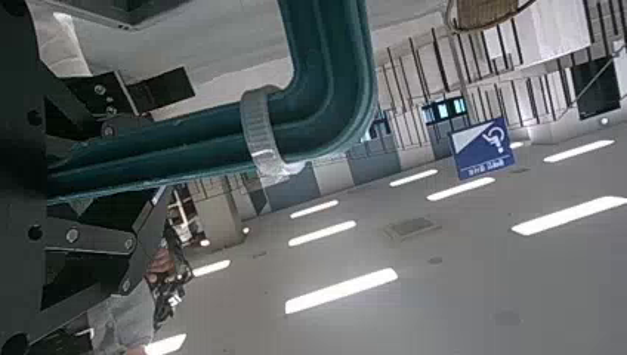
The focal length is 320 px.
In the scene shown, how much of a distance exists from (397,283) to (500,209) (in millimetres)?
1950

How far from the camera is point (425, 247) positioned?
12.632ft

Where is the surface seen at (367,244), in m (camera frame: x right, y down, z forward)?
(0.733, 0.900, 4.541)

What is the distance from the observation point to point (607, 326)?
197.8 cm

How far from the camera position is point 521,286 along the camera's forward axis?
102.20 inches

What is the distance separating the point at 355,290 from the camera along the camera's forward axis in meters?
3.428

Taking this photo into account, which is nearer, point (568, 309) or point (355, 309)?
point (568, 309)

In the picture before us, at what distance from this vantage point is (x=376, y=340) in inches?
101.12

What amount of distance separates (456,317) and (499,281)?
57.5 cm

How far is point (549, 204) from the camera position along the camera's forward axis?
381.3cm

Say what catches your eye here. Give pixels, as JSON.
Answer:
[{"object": "handle", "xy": [318, 89]}]

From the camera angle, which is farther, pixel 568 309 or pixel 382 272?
pixel 382 272

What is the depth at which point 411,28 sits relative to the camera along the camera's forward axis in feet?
13.010

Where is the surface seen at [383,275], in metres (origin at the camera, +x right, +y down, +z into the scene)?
(0.754, 1.048, 3.546)

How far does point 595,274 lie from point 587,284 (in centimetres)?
14.7

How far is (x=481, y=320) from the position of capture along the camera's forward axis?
7.810 ft

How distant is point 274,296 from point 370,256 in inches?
51.74

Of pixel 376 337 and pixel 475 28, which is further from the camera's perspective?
pixel 376 337
